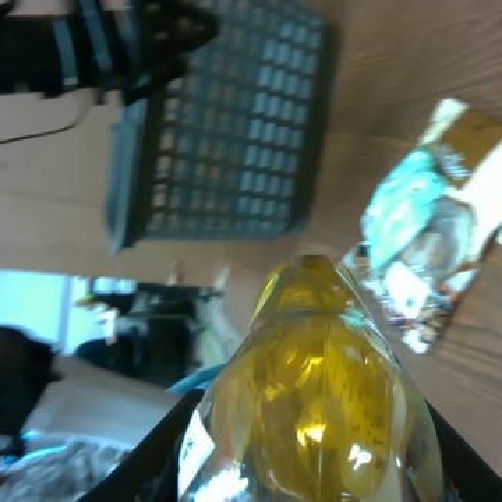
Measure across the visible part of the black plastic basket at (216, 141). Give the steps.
Actual span: about 28.8 cm
Edge pixels: (121, 118), (323, 135)
Apparent span = sqrt((323 - 121)^2 + (135 - 118)^2) = 203 px
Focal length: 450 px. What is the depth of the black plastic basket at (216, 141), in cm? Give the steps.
Depth = focal length * actual span / apparent span = 450 * 28.8 / 203 = 63.8 cm
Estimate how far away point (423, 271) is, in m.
0.436
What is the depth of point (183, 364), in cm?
347.5
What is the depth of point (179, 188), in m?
0.584
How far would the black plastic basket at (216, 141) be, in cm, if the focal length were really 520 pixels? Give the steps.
Depth = focal length * actual span / apparent span = 520 * 28.8 / 203 = 73.8 cm
